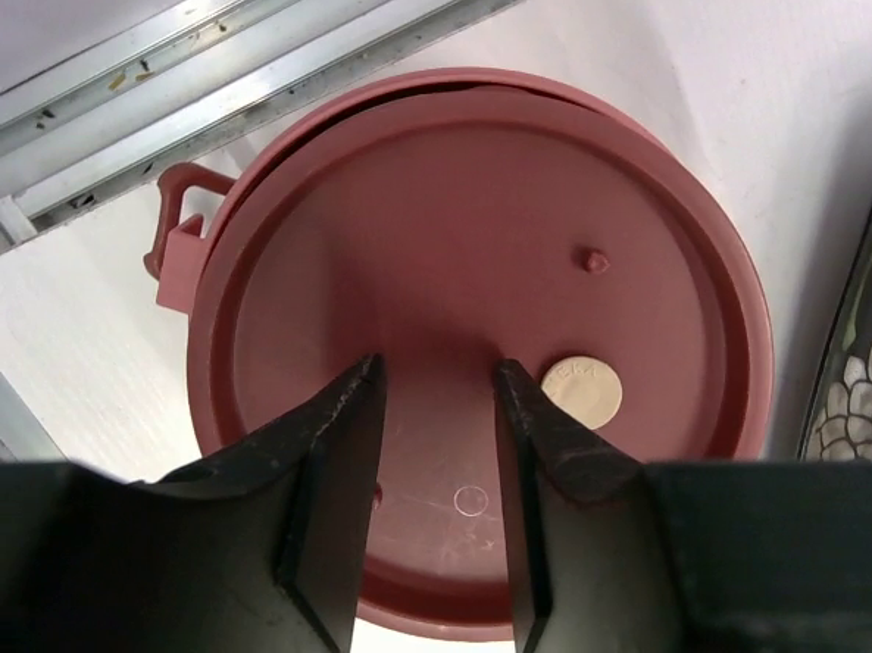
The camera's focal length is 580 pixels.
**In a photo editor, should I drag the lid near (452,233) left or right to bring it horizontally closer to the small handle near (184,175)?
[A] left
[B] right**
A

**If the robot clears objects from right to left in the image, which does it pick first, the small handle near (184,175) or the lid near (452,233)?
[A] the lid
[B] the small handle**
A

